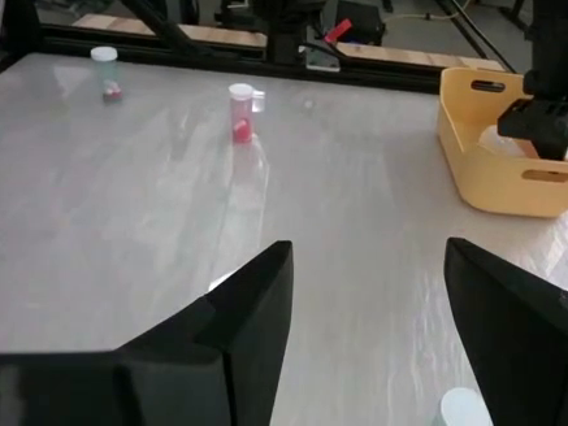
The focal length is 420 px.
**Question:** How much farther forward along the gripper's pointing direction is the yellow bin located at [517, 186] than the fingertips?
(1) 70 mm (2) 141 mm (3) 283 mm (4) 571 mm
**Answer:** (3) 283 mm

**Question:** left or right of the gripper, the yellow bin?
(1) right (2) left
**Answer:** (1) right

